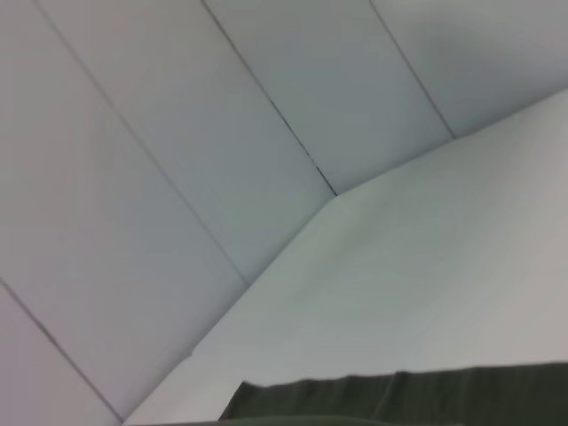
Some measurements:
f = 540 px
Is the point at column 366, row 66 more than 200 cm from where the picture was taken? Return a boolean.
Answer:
False
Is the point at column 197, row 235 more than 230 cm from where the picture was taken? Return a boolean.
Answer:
False
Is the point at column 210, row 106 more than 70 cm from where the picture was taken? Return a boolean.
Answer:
True
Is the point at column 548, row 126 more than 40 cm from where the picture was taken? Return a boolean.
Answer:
True
